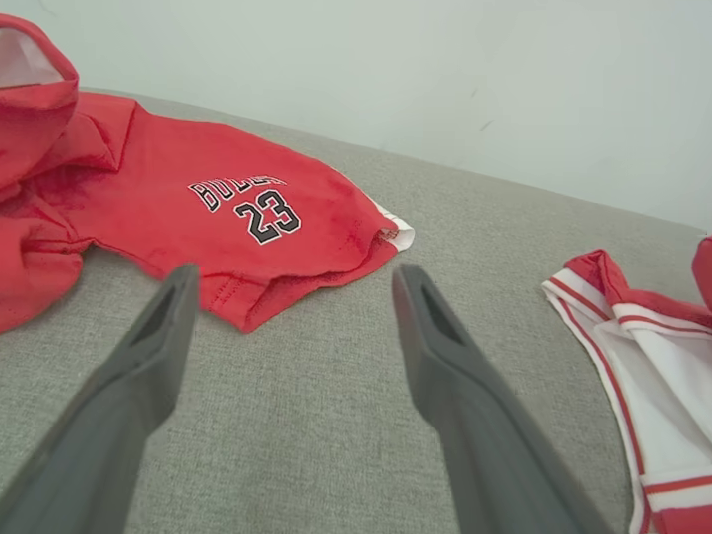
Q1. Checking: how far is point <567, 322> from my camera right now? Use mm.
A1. Approximately 303 mm

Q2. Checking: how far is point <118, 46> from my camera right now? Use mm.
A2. Approximately 561 mm

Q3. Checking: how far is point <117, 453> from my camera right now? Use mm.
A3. Approximately 67 mm

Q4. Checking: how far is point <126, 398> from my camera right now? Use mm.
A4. Approximately 72 mm

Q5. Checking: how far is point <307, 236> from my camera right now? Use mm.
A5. Approximately 286 mm

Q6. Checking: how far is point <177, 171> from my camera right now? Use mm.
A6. Approximately 291 mm

